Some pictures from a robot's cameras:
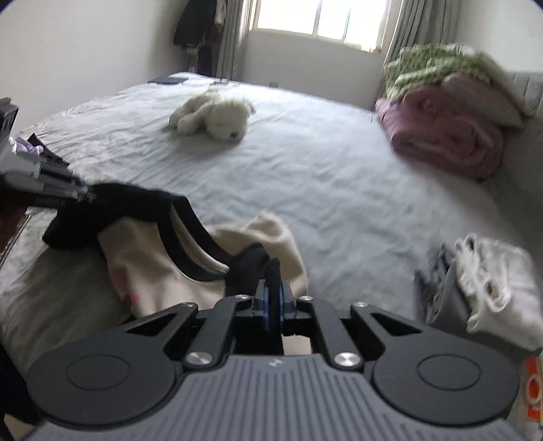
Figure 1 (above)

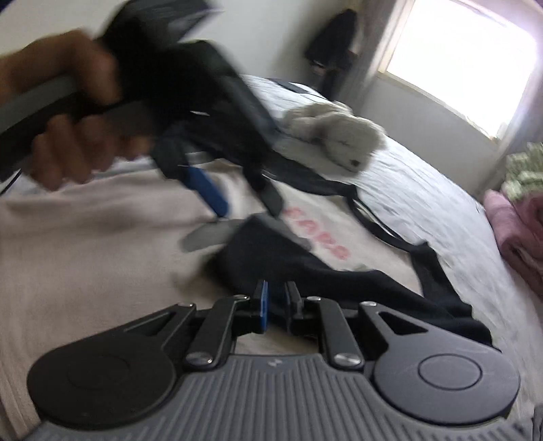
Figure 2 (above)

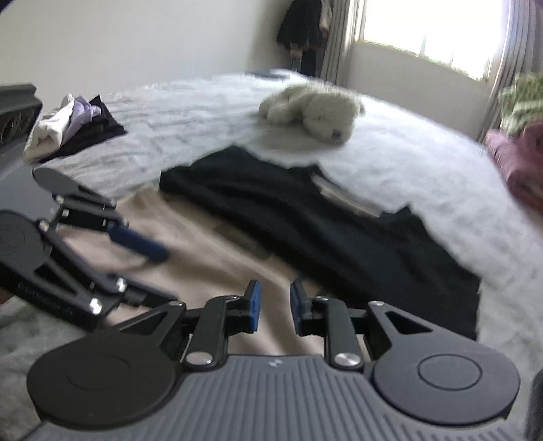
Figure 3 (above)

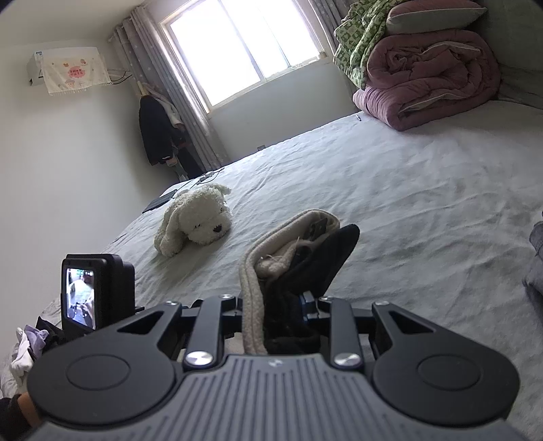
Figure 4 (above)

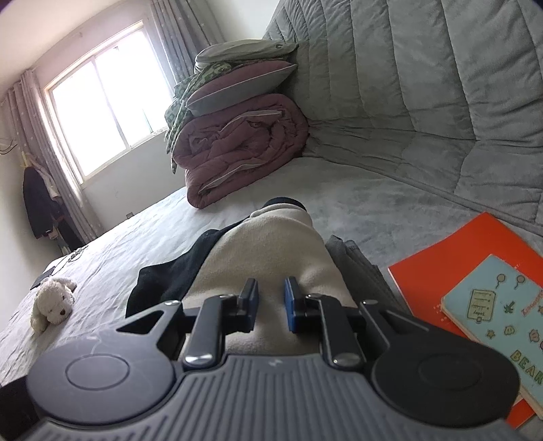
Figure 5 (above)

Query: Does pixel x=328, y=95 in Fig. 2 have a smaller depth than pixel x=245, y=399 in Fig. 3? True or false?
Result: False.
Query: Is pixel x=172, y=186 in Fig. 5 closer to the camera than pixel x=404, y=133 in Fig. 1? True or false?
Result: False.
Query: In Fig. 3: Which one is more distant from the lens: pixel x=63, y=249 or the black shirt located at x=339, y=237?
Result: black shirt located at x=339, y=237
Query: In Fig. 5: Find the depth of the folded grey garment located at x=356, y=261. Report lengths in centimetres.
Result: 20.1
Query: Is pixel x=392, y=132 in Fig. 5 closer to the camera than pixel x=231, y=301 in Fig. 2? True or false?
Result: False.
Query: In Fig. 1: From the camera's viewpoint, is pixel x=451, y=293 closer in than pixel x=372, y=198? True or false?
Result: True.
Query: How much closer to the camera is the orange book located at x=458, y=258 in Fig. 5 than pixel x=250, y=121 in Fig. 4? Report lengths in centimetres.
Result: 217.1
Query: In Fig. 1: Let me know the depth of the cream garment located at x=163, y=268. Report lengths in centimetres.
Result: 25.0
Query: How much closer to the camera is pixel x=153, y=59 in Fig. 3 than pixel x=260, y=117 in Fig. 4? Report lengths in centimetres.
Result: 96.5
